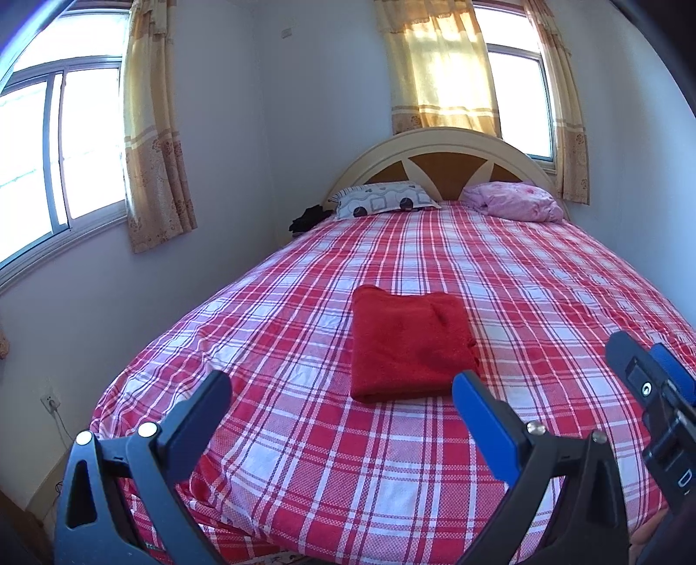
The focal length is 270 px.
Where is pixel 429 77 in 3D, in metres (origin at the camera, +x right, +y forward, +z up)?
(0.633, 1.319, 1.554)

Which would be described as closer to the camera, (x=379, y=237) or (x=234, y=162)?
(x=379, y=237)

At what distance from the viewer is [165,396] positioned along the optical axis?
369 mm

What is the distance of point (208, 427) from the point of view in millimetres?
83

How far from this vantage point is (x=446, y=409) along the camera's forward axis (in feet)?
1.041

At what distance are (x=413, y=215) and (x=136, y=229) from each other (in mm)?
1450

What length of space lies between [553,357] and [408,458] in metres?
0.320

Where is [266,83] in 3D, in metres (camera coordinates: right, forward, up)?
(-0.627, 1.654, 1.817)

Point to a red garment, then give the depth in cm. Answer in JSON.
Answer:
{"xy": [409, 343], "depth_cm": 38.8}

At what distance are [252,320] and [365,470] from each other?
416mm

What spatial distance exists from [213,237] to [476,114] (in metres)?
2.011

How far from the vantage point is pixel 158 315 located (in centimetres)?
120.4

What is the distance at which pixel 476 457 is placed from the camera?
241mm

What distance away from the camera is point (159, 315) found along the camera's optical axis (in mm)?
1212

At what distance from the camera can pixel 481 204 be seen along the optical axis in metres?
1.307

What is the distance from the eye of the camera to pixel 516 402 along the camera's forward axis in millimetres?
299

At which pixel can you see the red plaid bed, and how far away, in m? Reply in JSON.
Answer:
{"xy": [544, 296], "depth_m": 0.516}

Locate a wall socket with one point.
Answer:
(50, 402)

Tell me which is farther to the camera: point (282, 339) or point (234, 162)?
point (234, 162)

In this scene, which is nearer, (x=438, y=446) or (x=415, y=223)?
(x=438, y=446)
